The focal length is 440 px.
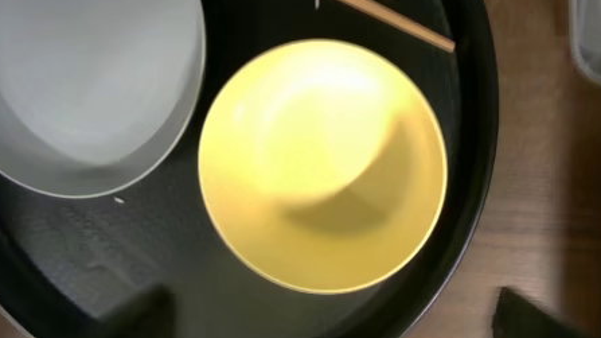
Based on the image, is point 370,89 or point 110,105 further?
point 110,105

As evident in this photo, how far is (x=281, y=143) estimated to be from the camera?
9.90 inches

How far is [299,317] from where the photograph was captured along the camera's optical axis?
0.27 meters

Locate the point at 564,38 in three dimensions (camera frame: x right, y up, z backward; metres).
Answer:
(0.136, 0.067, -0.212)

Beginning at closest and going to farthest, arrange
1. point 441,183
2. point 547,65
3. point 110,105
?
point 441,183, point 547,65, point 110,105

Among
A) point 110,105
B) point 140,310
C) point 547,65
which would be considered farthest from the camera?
point 110,105

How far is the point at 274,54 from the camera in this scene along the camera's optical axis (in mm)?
202

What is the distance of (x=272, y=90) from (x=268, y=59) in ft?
0.09

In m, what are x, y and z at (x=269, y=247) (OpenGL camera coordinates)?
(-0.016, -0.041, -0.235)

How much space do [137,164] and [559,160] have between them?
0.790 feet

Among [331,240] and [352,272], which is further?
[331,240]

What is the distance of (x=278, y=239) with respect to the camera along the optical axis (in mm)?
242

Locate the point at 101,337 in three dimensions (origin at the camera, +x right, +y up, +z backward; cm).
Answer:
(-3.1, -2.6, -7.1)

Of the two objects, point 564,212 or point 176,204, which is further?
point 176,204

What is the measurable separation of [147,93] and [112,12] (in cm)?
5.3

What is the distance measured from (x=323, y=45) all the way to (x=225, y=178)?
8.6 centimetres

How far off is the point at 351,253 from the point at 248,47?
0.13m

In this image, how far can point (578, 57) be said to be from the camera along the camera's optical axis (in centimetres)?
20.5

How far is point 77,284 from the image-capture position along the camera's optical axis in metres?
0.31

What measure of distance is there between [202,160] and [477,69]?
0.14m

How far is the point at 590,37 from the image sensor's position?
20.1cm

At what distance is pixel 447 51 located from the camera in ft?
0.73

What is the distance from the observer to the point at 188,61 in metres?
0.26
